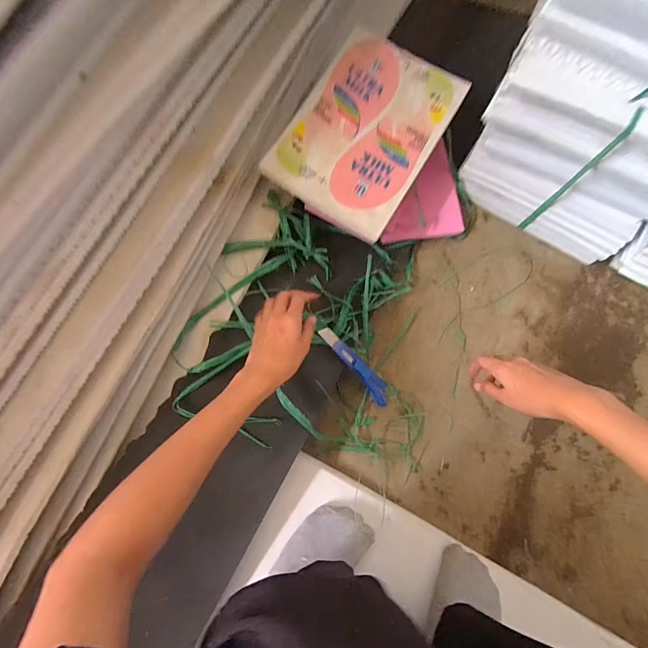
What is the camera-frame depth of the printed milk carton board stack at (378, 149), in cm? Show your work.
Opposite edges: (411, 53), (312, 213)
True size parallel to the image plane: about 27.4 cm
Apparent size = sqrt((411 - 312)^2 + (213 - 53)^2) = 188 px
Focal length: about 360 px
Distance from the camera = focal length * true size / apparent size = 360 * 27.4 / 188 = 52.5 cm
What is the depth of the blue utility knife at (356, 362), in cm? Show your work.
Opposite edges: (324, 328), (387, 403)
True size parallel to the image plane: about 14.6 cm
Apparent size = sqrt((387 - 324)^2 + (403 - 328)^2) = 98 px
Distance from the camera = focal length * true size / apparent size = 360 * 14.6 / 98 = 53.6 cm
